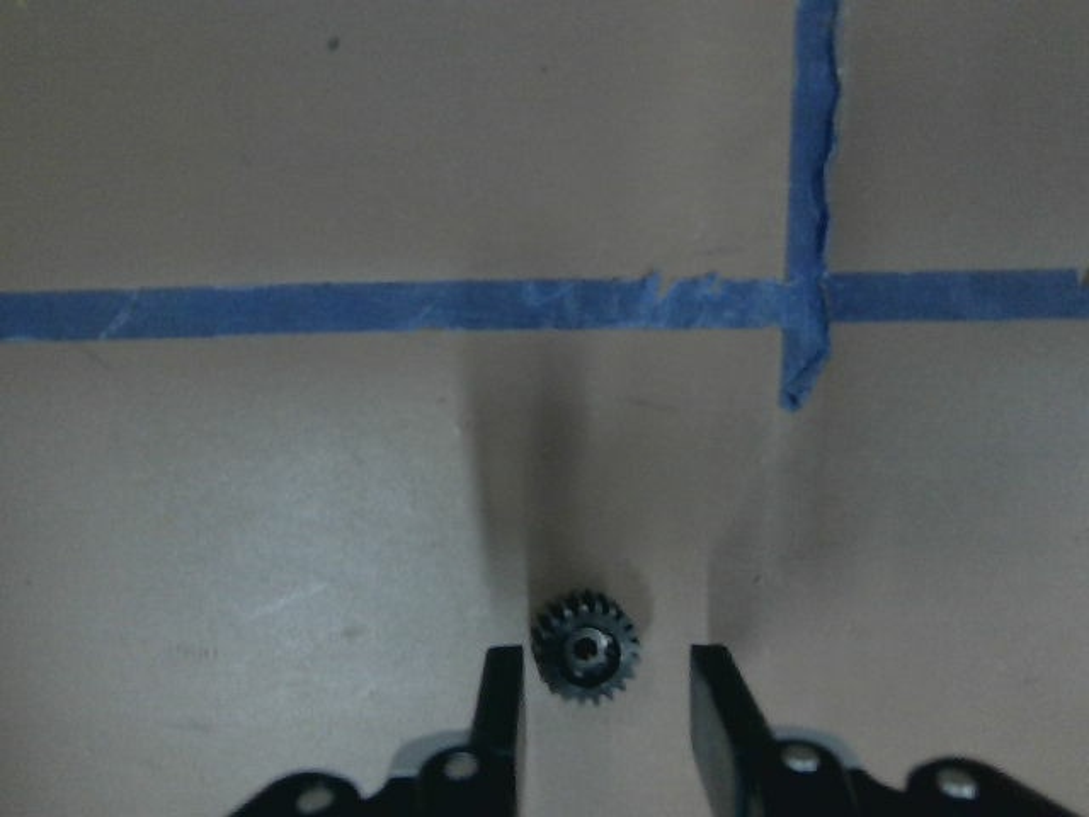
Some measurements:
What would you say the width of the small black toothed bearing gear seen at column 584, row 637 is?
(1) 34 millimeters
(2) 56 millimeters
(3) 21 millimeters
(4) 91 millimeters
3
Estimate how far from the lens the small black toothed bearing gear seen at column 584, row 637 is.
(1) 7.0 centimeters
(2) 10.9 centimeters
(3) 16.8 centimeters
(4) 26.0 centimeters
3
